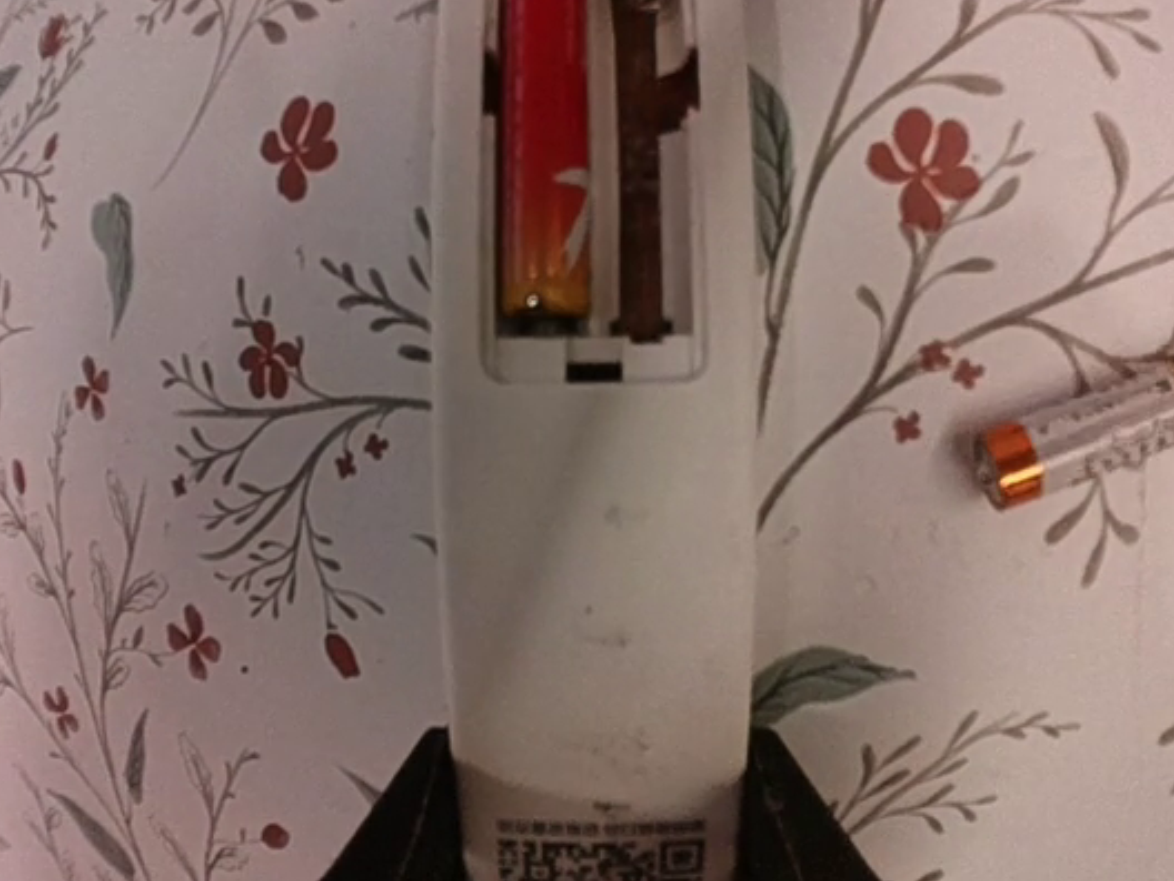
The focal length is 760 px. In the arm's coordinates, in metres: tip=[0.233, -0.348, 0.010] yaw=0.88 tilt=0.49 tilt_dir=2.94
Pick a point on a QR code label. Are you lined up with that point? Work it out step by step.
QR code label: at (539, 873)
Spot straight below the gripper: (616, 733)
Offset right in the picture ~ 0.003 m
Offset up in the picture ~ 0.005 m (measured parallel to the ground, though from here the point appears below the landing spot)
Picture right, in the arm's axes = (cos(yaw), sin(yaw)) = (cos(0.88), sin(0.88)) = (0.637, 0.771)
Picture up, in the arm's axes = (-sin(yaw), cos(yaw)) = (-0.771, 0.637)
Move = offset right * picture right + offset up * picture up = 0.003 * (0.637, 0.771) + 0.005 * (-0.771, 0.637) = (-0.002, 0.005) m
New position = tip + move = (0.233, -0.348) + (-0.002, 0.005) = (0.231, -0.343) m
Length of the move = sqrt((-0.002)**2 + 0.005**2) = 0.005 m
Lined up (within 0.02 m)? 0.005 < 0.02, so yes
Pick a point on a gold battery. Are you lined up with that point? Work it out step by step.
Gold battery: at (1090, 434)
Spot straight below the gripper: (616, 733)
Offset right in the picture ~ 0.062 m
Offset up in the picture ~ 0.045 m
Picture right, in the arm's axes = (cos(yaw), sin(yaw)) = (cos(0.88), sin(0.88)) = (0.637, 0.771)
Picture up, in the arm's axes = (-sin(yaw), cos(yaw)) = (-0.771, 0.637)
Move = offset right * picture right + offset up * picture up = 0.062 * (0.637, 0.771) + 0.045 * (-0.771, 0.637) = (0.005, 0.076) m
New position = tip + move = (0.233, -0.348) + (0.005, 0.076) = (0.238, -0.272) m
Length of the move = sqrt(0.005**2 + 0.076**2) = 0.076 m
Lined up (within 0.02 m)? 0.076 >= 0.02, so no
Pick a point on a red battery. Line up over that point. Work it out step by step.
Red battery: at (543, 239)
Spot straight below the gripper: (616, 733)
Offset right in the picture ~ -0.002 m
Offset up in the picture ~ 0.067 m
Picture right, in the arm's axes = (cos(yaw), sin(yaw)) = (cos(0.88), sin(0.88)) = (0.637, 0.771)
Picture up, in the arm's axes = (-sin(yaw), cos(yaw)) = (-0.771, 0.637)
Move = offset right * picture right + offset up * picture up = -0.002 * (0.637, 0.771) + 0.067 * (-0.771, 0.637) = (-0.053, 0.041) m
New position = tip + move = (0.233, -0.348) + (-0.053, 0.041) = (0.180, -0.307) m
Length of the move = sqrt((-0.053)**2 + 0.041**2) = 0.067 m
Lined up already (within 0.02 m)? 0.067 >= 0.02, so no
